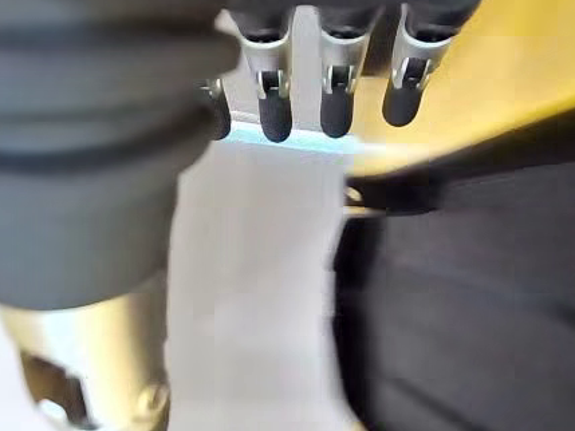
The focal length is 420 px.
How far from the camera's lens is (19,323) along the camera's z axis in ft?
0.214

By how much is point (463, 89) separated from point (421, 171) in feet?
0.229

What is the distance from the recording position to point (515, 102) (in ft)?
0.665

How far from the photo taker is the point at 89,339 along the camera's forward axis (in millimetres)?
67

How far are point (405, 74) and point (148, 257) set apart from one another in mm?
107

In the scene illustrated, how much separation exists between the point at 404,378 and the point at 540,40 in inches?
7.87

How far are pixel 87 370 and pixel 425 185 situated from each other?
244mm

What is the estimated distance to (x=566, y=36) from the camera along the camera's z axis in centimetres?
16.3

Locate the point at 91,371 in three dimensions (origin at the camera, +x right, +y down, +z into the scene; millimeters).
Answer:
(-30, 24, 69)

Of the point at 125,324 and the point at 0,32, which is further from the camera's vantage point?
the point at 125,324

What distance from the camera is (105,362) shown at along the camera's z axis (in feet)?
0.227

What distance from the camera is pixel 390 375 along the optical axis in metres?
0.267

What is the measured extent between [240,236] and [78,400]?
1.685ft

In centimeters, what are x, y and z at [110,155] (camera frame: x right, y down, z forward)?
(-2.2, -0.7, 5.5)

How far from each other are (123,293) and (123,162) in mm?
21

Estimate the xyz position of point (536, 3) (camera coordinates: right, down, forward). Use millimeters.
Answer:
(99, -84, 159)

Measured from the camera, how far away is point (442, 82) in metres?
0.223

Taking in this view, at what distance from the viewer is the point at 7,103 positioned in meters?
0.050

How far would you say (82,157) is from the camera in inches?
2.11
